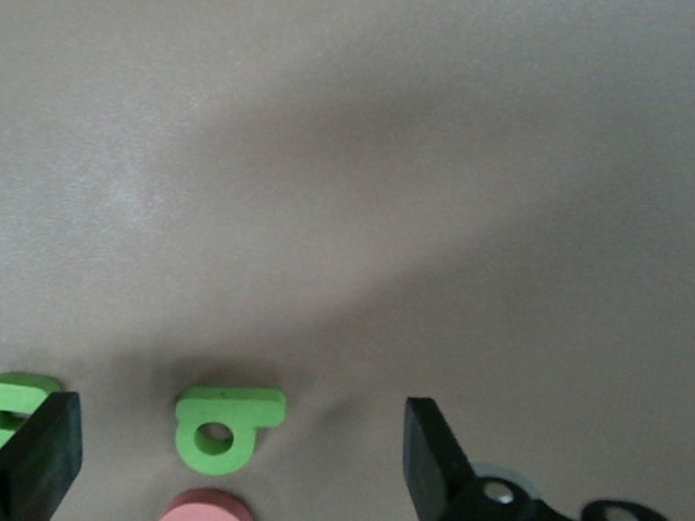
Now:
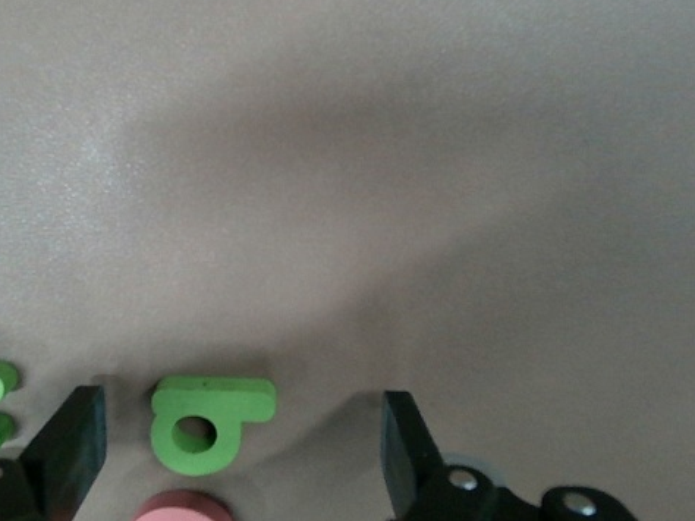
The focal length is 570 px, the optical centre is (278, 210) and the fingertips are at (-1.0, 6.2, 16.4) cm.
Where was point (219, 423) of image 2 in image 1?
[235, 429]
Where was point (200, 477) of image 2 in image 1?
[220, 476]
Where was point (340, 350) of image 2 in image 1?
[356, 355]
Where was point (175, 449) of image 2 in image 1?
[197, 452]
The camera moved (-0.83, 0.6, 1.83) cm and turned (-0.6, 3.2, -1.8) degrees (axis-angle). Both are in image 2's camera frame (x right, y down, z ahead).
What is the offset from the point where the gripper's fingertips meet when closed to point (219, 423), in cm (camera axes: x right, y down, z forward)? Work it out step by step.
Match in image 1: (235, 429)
Lens distortion: small
With the camera's turn undone = (235, 429) rotated by (0.6, -3.2, 1.8) degrees = (196, 422)
Shift in x = 196 - 219 = -23 px
Pixels from centre = 196 - 278 = -82 px
Depth = (focal length * move right - pixels from centre * move ahead) / shift = (570 * (-0.83) - (-82) * 1.83) / (-23) = (-473.1 - (-150.06)) / (-23) = -323.04 / (-23) = 14.0 cm
Right of the camera = (x - centre x) * depth / focal length = (219 - 278) * 14.0 / 570 = -1.4 cm
Down from the camera = (y - centre y) * depth / focal length = (423 - 210) * 14.0 / 570 = 5.2 cm
Offset = (right, down, depth) - fingertips = (-1.4, 5.2, 14.0) - (-1.0, 6.2, 16.4) = (-0.4, -1.0, -2.4) cm
If I closed now, would that point be between the fingertips? maybe
